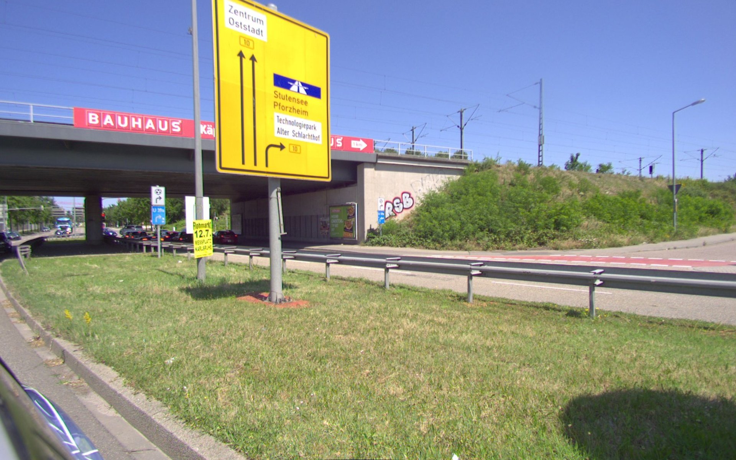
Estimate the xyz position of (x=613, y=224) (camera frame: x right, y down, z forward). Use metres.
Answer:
(16.14, -0.23, 24.57)

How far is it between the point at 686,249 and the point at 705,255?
11.1ft

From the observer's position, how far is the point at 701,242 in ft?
78.7

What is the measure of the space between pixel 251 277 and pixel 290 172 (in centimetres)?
474

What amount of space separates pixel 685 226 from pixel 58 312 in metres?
33.3

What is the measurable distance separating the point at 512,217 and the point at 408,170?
9.02 meters

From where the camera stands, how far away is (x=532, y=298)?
8471 millimetres

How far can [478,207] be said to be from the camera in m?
25.7

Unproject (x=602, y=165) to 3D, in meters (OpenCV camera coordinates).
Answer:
(38.01, -9.77, 60.51)

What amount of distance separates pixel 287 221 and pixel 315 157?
31.6m

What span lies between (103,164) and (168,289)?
18.1 meters

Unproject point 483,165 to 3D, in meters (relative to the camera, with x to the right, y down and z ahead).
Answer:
(10.23, -5.22, 32.20)

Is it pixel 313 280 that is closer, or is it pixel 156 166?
pixel 313 280

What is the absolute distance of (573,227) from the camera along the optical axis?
23735mm

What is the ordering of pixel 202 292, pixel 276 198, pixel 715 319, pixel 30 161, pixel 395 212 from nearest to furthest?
pixel 715 319
pixel 202 292
pixel 30 161
pixel 395 212
pixel 276 198

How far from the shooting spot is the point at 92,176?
2377cm

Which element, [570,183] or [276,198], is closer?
[570,183]

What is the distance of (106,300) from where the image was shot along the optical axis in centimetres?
732

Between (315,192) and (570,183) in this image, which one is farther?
(315,192)

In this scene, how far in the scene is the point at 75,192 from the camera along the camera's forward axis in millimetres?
34743

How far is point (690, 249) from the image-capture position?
21277mm

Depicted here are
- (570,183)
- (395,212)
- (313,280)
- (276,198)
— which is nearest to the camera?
(313,280)

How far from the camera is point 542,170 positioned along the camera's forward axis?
117 ft
